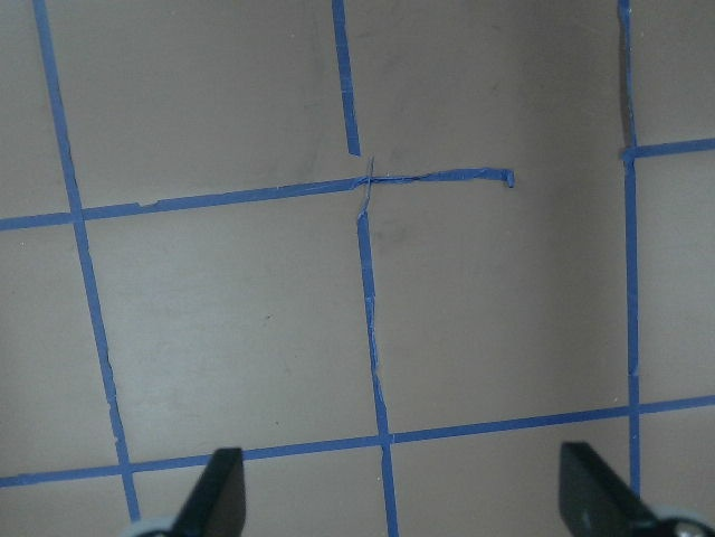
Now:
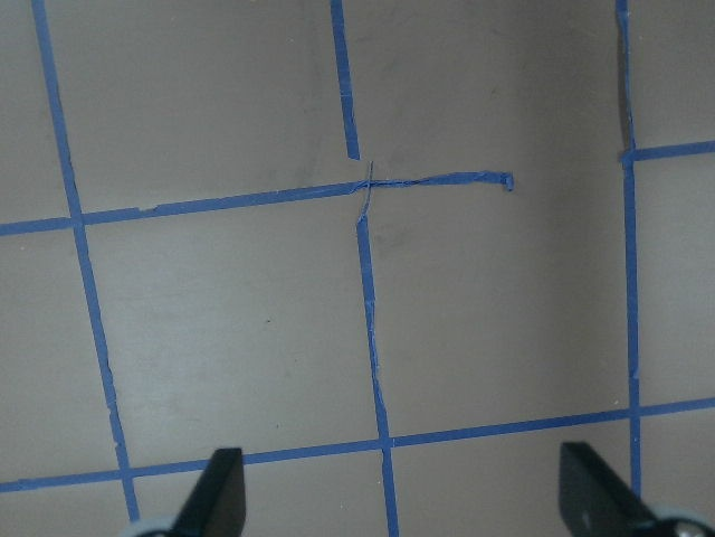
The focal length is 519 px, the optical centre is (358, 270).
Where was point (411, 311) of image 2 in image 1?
[411, 308]
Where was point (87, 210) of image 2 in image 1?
[87, 206]
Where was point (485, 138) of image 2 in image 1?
[486, 134]
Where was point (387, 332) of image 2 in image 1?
[387, 329]
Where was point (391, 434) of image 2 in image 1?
[390, 430]
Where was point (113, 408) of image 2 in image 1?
[113, 404]
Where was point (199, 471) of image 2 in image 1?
[199, 468]
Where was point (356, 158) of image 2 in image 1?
[357, 154]
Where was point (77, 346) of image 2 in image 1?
[77, 341]
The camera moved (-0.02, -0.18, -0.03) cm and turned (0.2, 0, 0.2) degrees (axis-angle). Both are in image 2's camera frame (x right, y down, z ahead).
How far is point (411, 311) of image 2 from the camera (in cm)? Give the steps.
In image 1: (411, 308)
Lens distortion: small
With the camera's turn undone = (411, 308) rotated by (-0.2, 0, -0.2) degrees = (411, 310)
Shift in y = 310 - 311 = -1 px, too small to triangulate
Depth ≈ 46.6 cm
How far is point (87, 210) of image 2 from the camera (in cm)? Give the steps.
In image 1: (87, 206)
Lens distortion: small
With the camera's turn undone = (87, 206) rotated by (-0.2, 0, -0.2) degrees = (87, 209)
Shift in y = 209 - 210 = -1 px, too small to triangulate
Depth ≈ 44.5 cm
